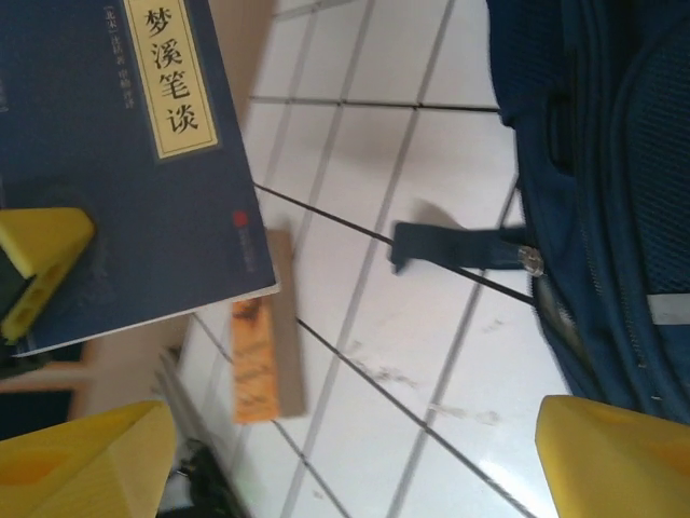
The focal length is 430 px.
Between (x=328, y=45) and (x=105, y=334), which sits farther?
(x=328, y=45)

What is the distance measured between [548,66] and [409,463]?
238 millimetres

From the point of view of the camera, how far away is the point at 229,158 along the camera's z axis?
0.209 m

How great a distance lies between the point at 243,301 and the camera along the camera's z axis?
436 millimetres

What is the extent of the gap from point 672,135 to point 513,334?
4.95 inches

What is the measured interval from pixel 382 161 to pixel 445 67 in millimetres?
80

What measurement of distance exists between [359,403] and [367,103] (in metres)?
0.242

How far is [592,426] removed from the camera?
0.241ft

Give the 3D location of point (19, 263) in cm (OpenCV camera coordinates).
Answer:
(-13.5, 0.0, 17.5)

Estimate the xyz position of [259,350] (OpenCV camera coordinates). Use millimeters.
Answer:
(-79, 80, 395)

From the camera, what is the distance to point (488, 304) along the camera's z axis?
0.245 meters

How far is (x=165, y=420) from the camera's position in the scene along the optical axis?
9.1cm

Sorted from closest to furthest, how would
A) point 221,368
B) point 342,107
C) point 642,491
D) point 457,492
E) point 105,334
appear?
point 642,491, point 105,334, point 457,492, point 342,107, point 221,368

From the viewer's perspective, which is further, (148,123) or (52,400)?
(52,400)

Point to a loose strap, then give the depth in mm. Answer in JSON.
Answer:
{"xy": [453, 246], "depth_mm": 266}

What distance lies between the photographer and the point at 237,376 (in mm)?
426

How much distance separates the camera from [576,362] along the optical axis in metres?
0.189

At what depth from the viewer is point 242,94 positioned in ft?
1.840

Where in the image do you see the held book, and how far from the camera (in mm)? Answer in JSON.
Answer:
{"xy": [119, 162], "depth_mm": 206}
